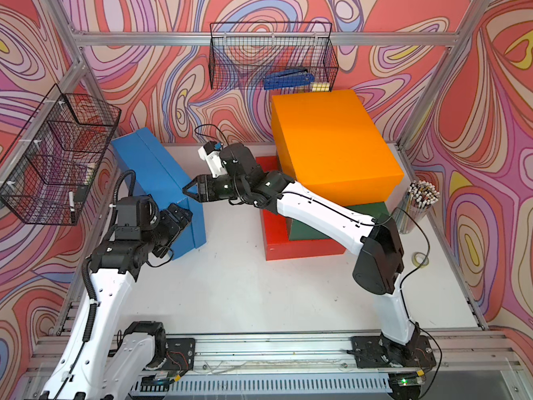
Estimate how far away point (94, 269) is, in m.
0.496
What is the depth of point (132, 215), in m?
0.569
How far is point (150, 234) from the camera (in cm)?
62.6
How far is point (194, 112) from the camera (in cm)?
115.3
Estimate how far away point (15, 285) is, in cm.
70.4
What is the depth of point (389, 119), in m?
1.188
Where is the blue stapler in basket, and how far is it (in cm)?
(277, 80), 83.0 cm
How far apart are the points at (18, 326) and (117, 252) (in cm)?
44.1
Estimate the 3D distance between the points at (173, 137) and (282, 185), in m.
0.766
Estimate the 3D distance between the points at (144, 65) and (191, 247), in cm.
62.5
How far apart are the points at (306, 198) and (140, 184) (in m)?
0.444
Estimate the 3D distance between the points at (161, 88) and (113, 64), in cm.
17.0
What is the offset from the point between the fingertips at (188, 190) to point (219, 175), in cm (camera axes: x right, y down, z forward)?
8.8, -4.1, -5.5
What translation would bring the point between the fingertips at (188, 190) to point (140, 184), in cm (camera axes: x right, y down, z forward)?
-12.5, -1.6, 0.0
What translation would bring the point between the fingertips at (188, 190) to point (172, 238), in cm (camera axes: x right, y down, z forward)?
-1.7, 10.4, -8.8
